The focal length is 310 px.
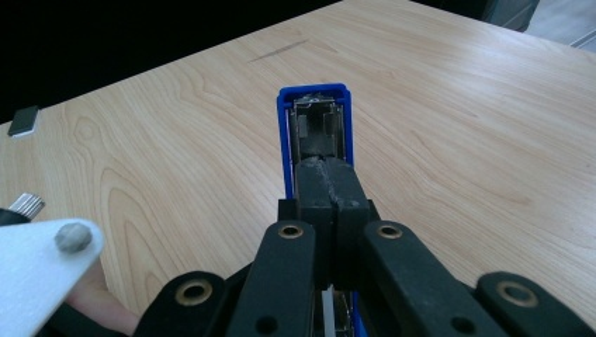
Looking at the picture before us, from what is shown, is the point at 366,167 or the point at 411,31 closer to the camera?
the point at 366,167

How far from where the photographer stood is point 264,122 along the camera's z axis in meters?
0.28

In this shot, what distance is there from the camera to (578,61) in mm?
316

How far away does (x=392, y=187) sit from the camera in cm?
22.0

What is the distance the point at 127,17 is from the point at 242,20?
0.769 feet

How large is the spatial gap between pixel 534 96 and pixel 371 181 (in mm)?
192

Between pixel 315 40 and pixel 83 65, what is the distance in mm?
443

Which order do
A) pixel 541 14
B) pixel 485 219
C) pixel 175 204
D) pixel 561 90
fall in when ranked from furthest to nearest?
pixel 541 14, pixel 561 90, pixel 175 204, pixel 485 219

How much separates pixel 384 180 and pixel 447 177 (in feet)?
0.15

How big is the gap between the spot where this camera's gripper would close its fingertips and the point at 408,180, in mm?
133

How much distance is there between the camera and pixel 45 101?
0.54m

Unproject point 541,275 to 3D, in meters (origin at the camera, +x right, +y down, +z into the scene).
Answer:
(0.137, 0.061, 0.170)

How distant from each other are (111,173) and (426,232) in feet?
0.81

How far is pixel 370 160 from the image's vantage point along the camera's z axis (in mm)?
240

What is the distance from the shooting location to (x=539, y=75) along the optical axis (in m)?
0.30

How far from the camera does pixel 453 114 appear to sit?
10.72 inches

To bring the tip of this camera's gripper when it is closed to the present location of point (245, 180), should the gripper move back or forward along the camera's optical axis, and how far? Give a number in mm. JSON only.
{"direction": "forward", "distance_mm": 123}

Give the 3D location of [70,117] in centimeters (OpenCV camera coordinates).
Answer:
(-23.5, -5.3, 31.4)

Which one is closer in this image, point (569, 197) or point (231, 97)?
point (569, 197)

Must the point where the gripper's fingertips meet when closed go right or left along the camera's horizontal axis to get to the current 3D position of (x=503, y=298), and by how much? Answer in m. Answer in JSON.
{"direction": "right", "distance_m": 0.026}

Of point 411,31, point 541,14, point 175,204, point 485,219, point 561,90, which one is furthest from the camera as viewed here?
point 541,14

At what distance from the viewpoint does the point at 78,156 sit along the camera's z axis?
0.883 feet

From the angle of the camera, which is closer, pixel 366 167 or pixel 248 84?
pixel 366 167

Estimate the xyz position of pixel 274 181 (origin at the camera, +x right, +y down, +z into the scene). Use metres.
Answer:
(-0.017, 0.010, 0.233)

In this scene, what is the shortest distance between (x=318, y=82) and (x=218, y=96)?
0.11m

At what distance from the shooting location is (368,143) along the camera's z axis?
254 millimetres

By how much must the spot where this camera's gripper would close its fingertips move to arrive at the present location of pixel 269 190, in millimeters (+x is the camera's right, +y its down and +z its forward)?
(-30, 10, 115)
